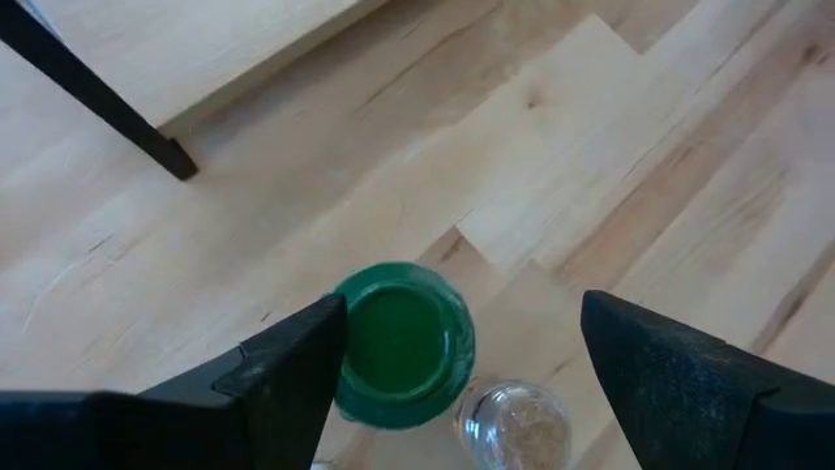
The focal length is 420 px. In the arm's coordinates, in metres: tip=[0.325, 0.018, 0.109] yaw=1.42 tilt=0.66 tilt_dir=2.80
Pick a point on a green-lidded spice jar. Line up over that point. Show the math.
Green-lidded spice jar: pixel (397, 342)
Spot straight below the gripper: (453, 315)
Offset right in the image: about -0.015 m
Offset up in the image: about -0.006 m
Image right, in the arm's axes = (cos(yaw), sin(yaw)) = (cos(1.42), sin(1.42)) = (0.150, 0.989)
Image up, in the arm's axes = (-sin(yaw), cos(yaw)) = (-0.989, 0.150)
Move = offset right * image right + offset up * image up = -0.015 * (0.150, 0.989) + (-0.006) * (-0.989, 0.150) = (0.004, -0.016) m
Goal = tip + move = (0.325, 0.018) + (0.004, -0.016) = (0.329, 0.002) m
Distance to move = sqrt(0.004^2 + (-0.016)^2) = 0.016 m
Lined up already (within 0.02 m)? 0.016 < 0.02, so yes
